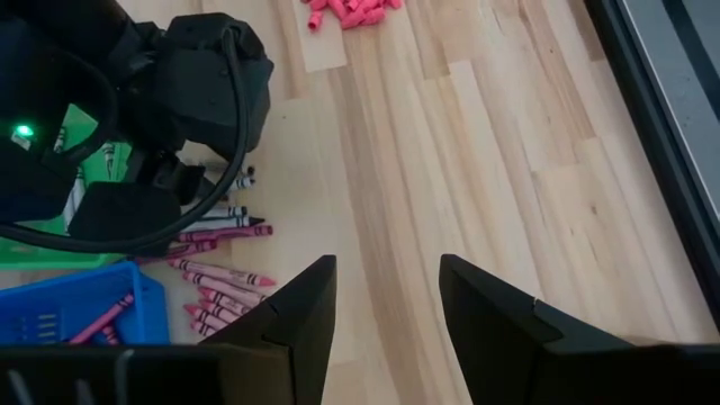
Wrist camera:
With pixel x increasing to the right, is the image centre's x minus the pink crayon @ <106, 318>'s x-coordinate negative or positive?
positive
In a sideways sweep starting at the far right edge of the camera view, does the gripper line up with the pink crayon @ <106, 318> after or before its current spot?
after
